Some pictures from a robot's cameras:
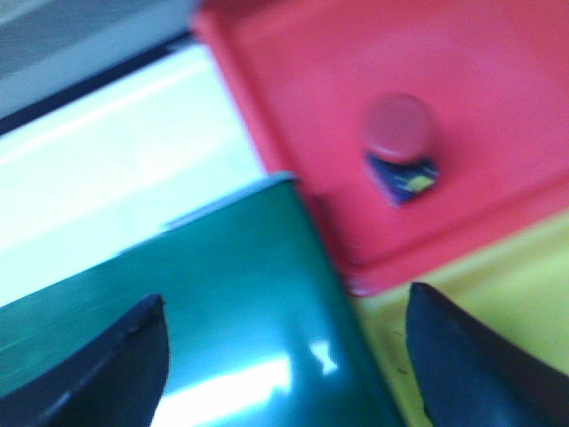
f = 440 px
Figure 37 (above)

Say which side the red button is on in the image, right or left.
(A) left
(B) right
B
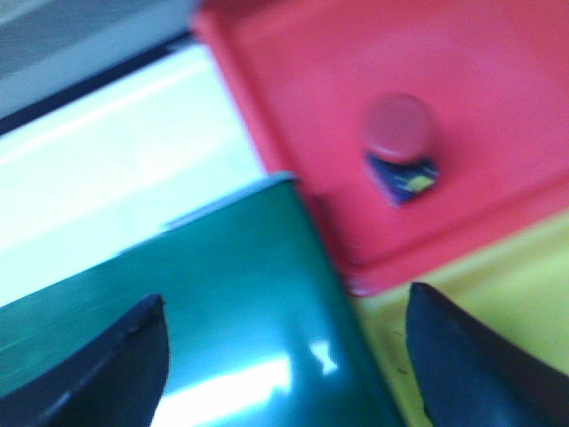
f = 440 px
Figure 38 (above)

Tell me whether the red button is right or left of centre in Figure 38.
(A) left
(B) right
B
